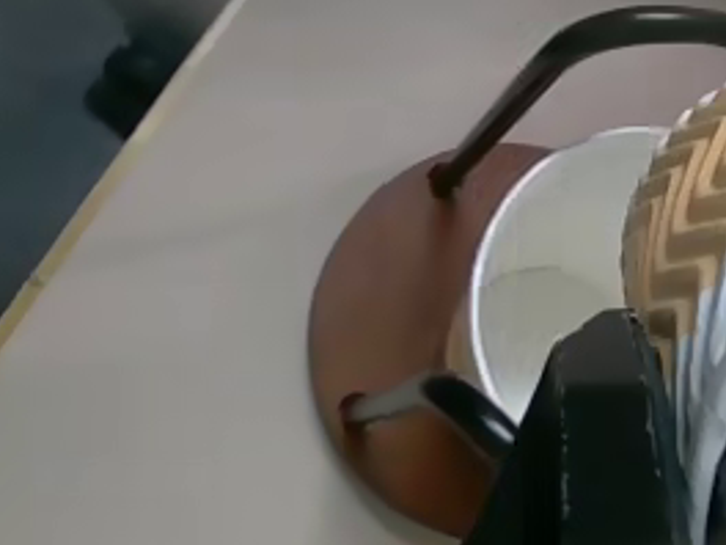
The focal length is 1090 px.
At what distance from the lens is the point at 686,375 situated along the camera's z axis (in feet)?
0.234

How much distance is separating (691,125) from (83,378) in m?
0.204

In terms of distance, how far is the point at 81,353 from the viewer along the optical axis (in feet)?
0.901

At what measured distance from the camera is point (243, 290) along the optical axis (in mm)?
281

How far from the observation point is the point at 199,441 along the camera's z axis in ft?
0.900

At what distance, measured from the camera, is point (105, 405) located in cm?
27.4

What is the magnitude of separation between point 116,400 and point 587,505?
0.731 feet

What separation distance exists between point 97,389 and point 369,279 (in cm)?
7.0

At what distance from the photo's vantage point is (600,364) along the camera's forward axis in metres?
0.074

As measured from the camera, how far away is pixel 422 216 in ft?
0.936

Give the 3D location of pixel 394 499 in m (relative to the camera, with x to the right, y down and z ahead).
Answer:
(0.009, 0.056, 0.273)

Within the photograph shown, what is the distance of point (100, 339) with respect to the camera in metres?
0.276

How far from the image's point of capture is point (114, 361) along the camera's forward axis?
0.903 feet

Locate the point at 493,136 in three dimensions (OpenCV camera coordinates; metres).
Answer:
(0.033, -0.034, 0.270)

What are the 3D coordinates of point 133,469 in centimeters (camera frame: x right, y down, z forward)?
(-5.3, 4.7, 27.2)
